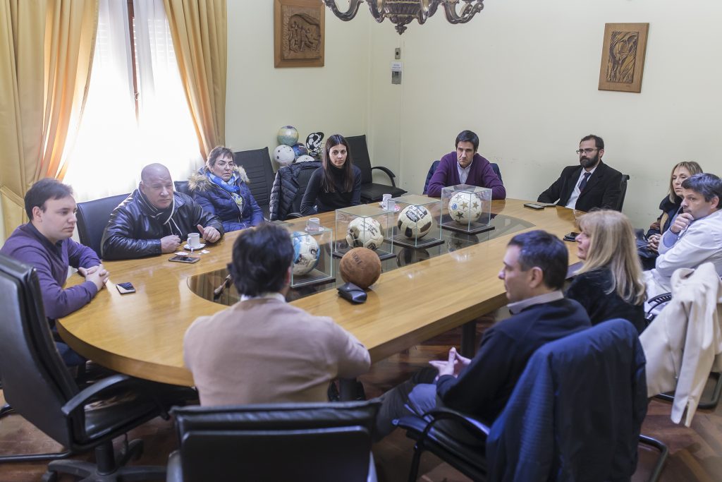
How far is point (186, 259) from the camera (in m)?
3.359
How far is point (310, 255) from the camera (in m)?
3.096
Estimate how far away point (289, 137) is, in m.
6.344
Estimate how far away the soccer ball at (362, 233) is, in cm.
336.5
